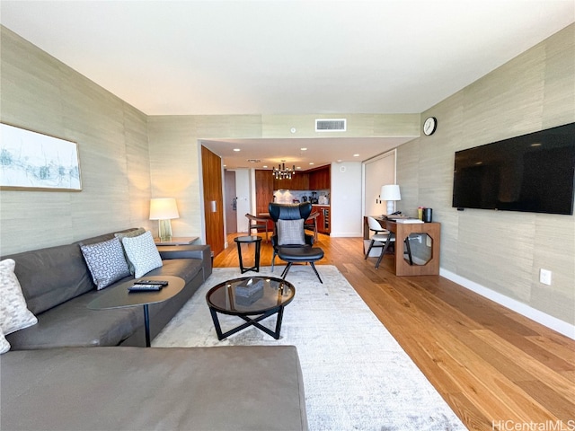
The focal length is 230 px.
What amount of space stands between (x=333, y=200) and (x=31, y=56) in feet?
19.2

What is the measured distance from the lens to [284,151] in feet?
15.7

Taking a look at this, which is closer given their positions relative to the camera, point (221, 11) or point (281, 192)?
point (221, 11)

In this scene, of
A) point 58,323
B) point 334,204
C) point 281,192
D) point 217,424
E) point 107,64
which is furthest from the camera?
point 281,192

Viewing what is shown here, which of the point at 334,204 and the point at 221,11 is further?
the point at 334,204

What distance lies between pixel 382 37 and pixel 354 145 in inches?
102

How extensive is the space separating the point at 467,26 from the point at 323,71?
1.20m

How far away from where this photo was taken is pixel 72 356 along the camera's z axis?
1.13 meters

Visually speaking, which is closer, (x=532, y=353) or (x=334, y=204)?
(x=532, y=353)

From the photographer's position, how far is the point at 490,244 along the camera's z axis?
2611 mm

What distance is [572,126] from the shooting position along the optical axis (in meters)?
1.82

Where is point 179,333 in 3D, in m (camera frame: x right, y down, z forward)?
(-0.93, 1.02, 1.99)

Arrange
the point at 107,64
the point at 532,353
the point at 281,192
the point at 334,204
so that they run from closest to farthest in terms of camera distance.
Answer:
the point at 532,353 < the point at 107,64 < the point at 334,204 < the point at 281,192

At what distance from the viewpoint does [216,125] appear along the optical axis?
12.3ft

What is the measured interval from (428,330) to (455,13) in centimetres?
249

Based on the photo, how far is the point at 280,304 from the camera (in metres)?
1.76

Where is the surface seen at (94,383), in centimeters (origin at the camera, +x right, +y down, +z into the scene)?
(-80, 70, 96)

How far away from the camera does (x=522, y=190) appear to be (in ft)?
7.25

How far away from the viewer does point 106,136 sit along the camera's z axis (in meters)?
2.76

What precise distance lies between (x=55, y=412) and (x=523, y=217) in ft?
11.4

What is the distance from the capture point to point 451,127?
3137 mm

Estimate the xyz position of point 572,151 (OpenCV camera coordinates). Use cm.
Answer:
(224, -51, 182)

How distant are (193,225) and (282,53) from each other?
9.31ft
